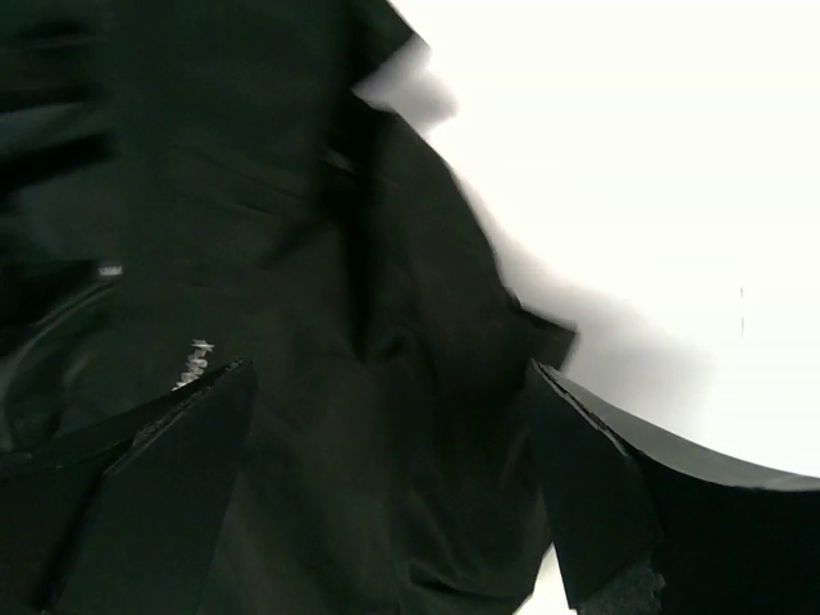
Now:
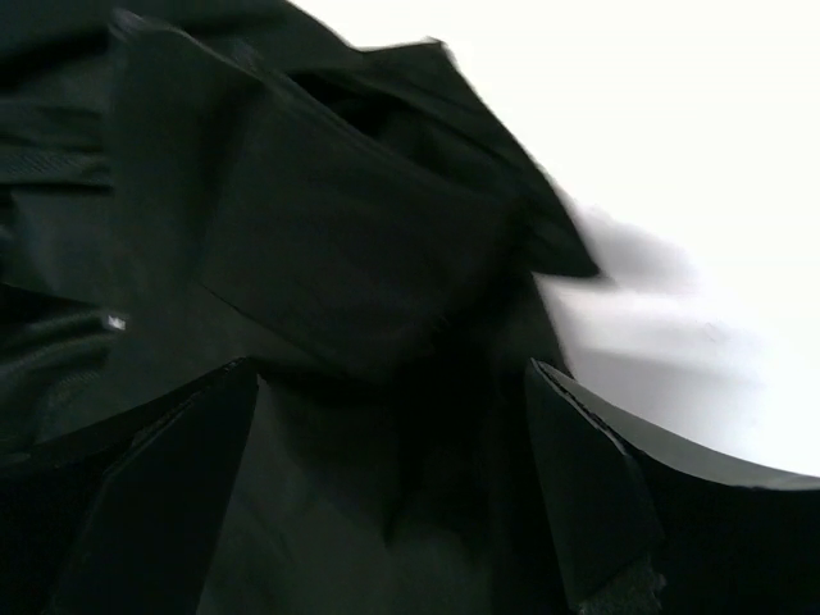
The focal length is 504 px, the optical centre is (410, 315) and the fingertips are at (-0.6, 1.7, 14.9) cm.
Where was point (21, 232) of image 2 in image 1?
[23, 217]
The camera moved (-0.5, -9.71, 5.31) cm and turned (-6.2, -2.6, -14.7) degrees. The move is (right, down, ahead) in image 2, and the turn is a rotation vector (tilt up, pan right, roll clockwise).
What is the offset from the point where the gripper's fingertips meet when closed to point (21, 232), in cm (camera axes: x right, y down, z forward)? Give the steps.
In image 1: (23, 217)
Lens distortion: small
With the camera's turn undone = (23, 217) rotated by (6.2, 2.6, 14.7) degrees = (89, 70)
Parallax in y = 70 − 232 = -162 px
Pixels from centre = 70 − 315 = -245 px
Depth = (focal length × move down − pixels from centre × move ahead) ÷ parallax = (504 × (-9.71) − (-245) × 5.31) ÷ (-162) = (-4893.84 − (-1300.95)) ÷ (-162) = -3592.89 ÷ (-162) = 22.2 cm
Right of the camera ≈ -17.4 cm
Down from the camera ≈ -3.7 cm
Offset = (right, down, depth) − fingertips = (-17.4, -3.7, 22.2) − (-0.6, 1.7, 14.9) = (-16.8, -5.4, 7.3) cm
Between the fingers? no
